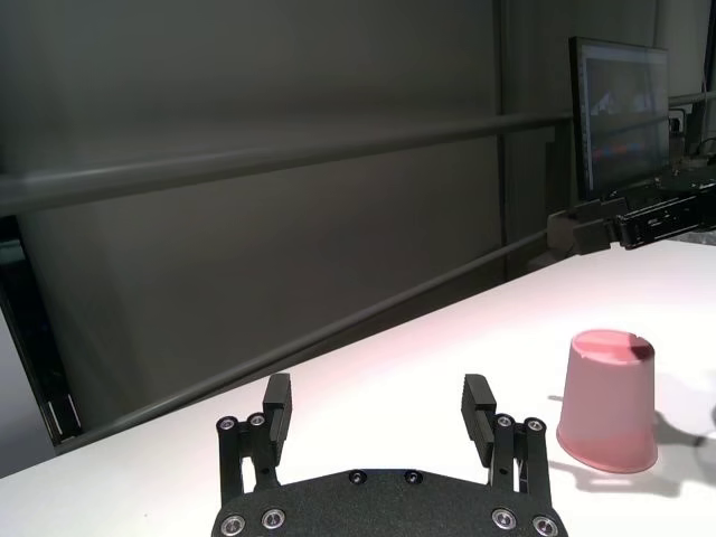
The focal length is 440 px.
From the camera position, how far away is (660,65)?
1321 millimetres

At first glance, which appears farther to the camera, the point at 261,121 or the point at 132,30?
the point at 261,121

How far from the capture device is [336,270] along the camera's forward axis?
1.11 metres

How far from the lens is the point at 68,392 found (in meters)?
0.78

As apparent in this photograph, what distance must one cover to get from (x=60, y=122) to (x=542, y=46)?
1508 millimetres

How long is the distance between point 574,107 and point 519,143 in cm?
53.6

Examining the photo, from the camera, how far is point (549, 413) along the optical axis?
1.227 feet

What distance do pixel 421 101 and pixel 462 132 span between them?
26.3cm

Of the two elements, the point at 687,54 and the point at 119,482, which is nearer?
the point at 119,482

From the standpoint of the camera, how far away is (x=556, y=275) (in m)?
0.69

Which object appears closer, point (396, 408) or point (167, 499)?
point (167, 499)

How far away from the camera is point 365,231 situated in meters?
1.15

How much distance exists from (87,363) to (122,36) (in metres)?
0.57

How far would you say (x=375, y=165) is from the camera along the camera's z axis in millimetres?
1136

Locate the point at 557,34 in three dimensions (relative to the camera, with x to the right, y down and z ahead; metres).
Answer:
(0.740, -0.851, 1.580)

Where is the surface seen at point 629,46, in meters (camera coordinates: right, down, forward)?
(0.729, -0.587, 1.150)

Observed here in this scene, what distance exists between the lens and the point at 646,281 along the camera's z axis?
2.055 ft

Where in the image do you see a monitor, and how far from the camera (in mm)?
(620,112), 1143 mm
